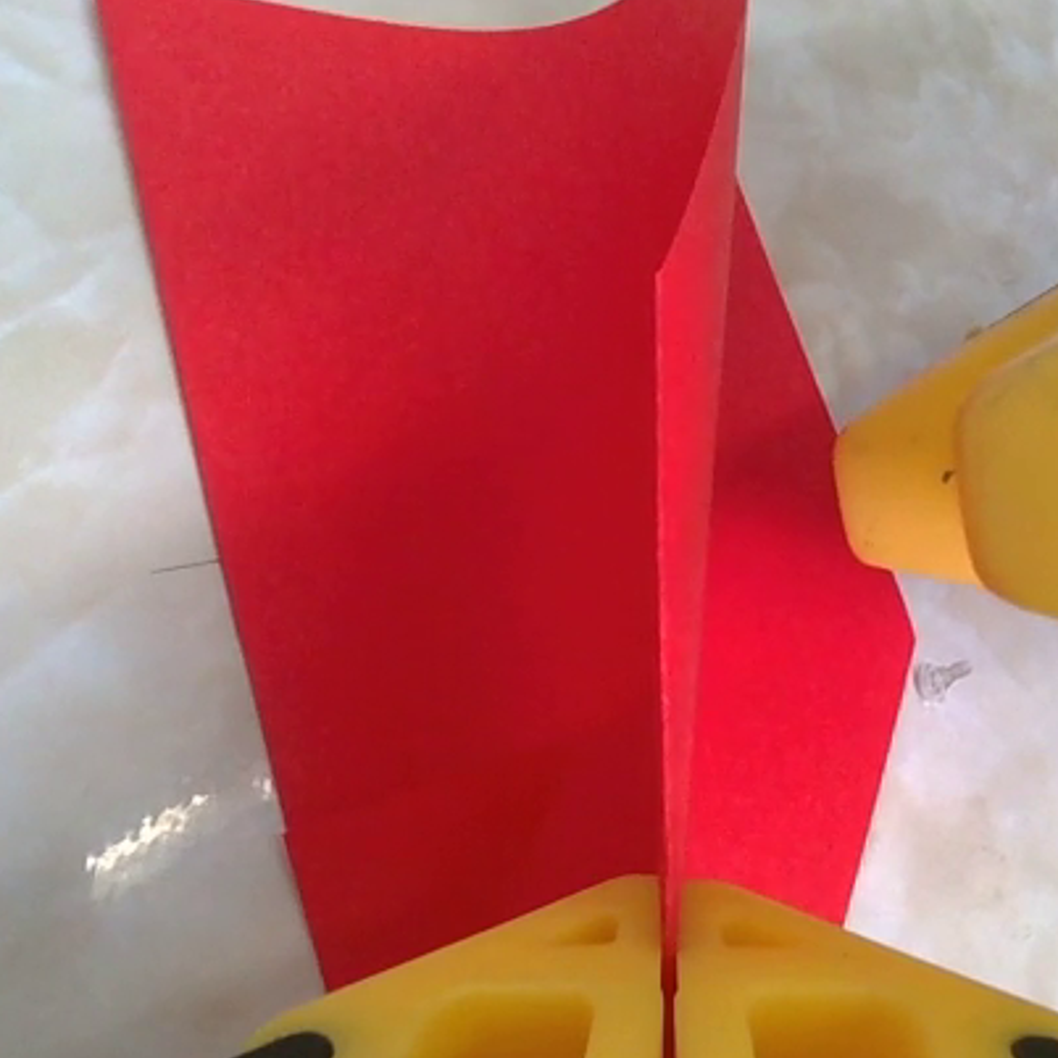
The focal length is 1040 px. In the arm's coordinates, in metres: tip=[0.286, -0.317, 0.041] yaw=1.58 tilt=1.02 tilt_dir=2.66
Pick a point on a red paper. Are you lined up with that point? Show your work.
Red paper: at (456, 259)
Going straight down, the gripper lands at: (525, 936)
Gap right in the picture: about -0.017 m
Gap up in the picture: about 0.081 m
Picture right, in the arm's axes = (cos(yaw), sin(yaw)) = (cos(1.58), sin(1.58)) = (-0.009, 1.000)
Picture up, in the arm's axes = (-sin(yaw), cos(yaw)) = (-1.000, -0.009)
Move = gap right * picture right + gap up * picture up = -0.017 * (-0.009, 1.000) + 0.081 * (-1.000, -0.009) = (-0.081, -0.018) m
Goal = tip + move = (0.286, -0.317) + (-0.081, -0.018) = (0.205, -0.335) m
Distance to move = sqrt((-0.081)^2 + (-0.018)^2) = 0.083 m
Lined up (within 0.02 m)? 0.083 >= 0.02, so no
